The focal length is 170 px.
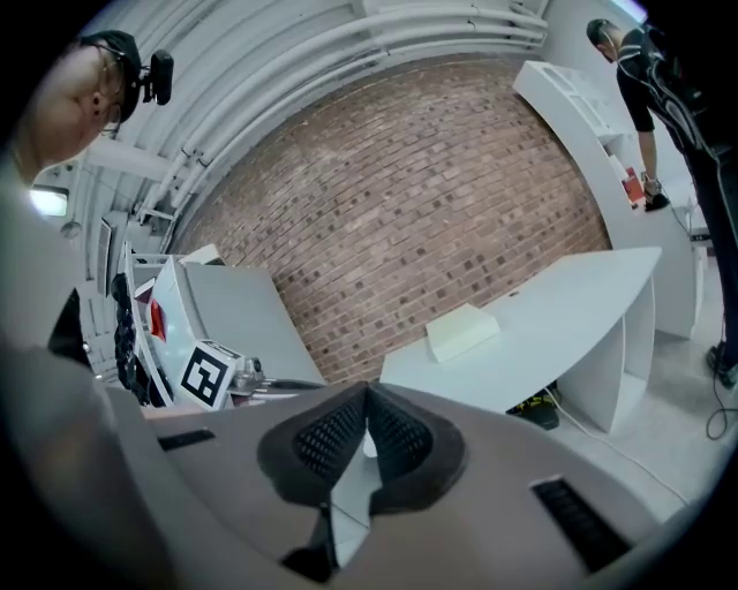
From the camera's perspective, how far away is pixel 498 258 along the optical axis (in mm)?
775

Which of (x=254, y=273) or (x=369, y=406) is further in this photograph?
(x=254, y=273)

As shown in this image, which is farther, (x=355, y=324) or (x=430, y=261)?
(x=355, y=324)

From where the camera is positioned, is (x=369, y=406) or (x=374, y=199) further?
(x=374, y=199)

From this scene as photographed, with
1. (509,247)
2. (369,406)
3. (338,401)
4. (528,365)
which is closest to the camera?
(338,401)

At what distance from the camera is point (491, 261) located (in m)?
0.78

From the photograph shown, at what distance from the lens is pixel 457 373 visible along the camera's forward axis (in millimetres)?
465

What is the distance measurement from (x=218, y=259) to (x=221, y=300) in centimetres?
19.9

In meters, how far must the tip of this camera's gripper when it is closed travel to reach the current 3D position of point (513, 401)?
0.38

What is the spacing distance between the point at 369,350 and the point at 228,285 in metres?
0.76

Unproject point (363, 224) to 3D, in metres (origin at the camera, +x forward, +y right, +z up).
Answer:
(0.869, -0.044, 0.376)

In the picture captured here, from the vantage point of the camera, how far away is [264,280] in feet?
2.83

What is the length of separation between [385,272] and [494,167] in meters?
0.87

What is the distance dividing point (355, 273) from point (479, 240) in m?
0.67

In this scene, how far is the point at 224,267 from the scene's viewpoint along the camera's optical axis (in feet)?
2.05

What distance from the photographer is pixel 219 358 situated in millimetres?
149

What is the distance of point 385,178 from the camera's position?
82.5cm

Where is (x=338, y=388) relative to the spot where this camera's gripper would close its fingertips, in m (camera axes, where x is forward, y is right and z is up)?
(-0.015, -0.012, -0.001)

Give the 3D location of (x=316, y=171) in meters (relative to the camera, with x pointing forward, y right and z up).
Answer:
(0.879, -0.332, 0.745)

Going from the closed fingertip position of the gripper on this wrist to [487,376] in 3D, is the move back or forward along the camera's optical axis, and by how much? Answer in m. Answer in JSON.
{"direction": "forward", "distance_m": 0.276}

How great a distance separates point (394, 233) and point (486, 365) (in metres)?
0.70

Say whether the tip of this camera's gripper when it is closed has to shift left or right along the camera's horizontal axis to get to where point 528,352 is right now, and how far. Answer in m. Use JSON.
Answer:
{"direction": "right", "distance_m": 0.424}

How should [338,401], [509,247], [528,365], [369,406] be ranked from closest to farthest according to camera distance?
[338,401], [369,406], [528,365], [509,247]

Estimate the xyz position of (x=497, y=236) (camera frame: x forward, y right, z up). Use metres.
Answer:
(0.764, 0.653, 0.308)

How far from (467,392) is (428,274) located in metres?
0.59

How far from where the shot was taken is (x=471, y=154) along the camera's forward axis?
73.3 cm

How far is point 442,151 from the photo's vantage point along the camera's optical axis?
758 mm
